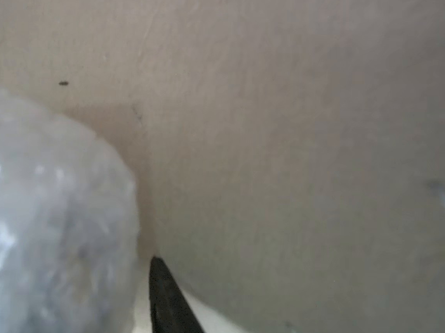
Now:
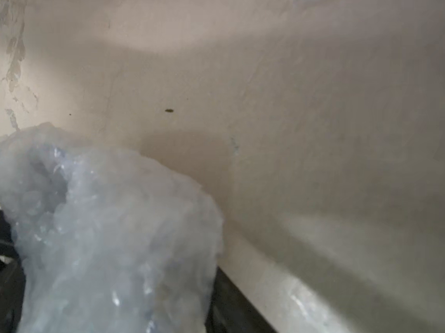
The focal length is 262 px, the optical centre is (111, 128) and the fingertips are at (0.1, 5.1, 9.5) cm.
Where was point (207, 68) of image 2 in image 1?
[100, 26]
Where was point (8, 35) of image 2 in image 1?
out of view
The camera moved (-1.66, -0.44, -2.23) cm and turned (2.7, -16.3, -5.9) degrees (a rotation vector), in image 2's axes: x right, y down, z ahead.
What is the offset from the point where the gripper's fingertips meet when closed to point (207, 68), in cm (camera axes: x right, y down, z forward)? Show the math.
Same point in image 1: (100, 26)
Lens distortion: small
Without the rotation = (100, 26) rotated by (-2.7, 16.3, 5.9) degrees = (186, 40)
Shift in y = 40 − 68 = -28 px
Pixels from centre = 40 − 128 = -88 px
Depth = (focal length × move down − pixels from centre × move ahead) ÷ shift = (262 × (-0.44) − (-88) × (-2.23)) ÷ (-28) = (-115.28 − 196.24) ÷ (-28) = -311.52 ÷ (-28) = 11.1 cm
Right of the camera = (x − centre x) × depth ÷ focal length = (207 − 111) × 11.1 ÷ 262 = 4.1 cm
Down from the camera = (y − centre y) × depth ÷ focal length = (68 − 128) × 11.1 ÷ 262 = -2.5 cm
Offset = (right, down, depth) − fingertips = (4.1, -2.5, 11.1) − (0.1, 5.1, 9.5) = (4.0, -7.6, 1.6) cm
Between the fingers? no
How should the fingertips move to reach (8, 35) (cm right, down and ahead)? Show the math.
Same point in image 1: out of view, so can't triangulate
Estimated depth ≈ 28.5 cm
Right of the camera ≈ -11.2 cm
Down from the camera ≈ -9.5 cm
Offset = (right, down, depth) − fingertips = (-11.2, -9.5, 28.5) − (0.1, 5.1, 9.5) = (-11.3, -14.6, 19.0) cm
Between the fingers? no
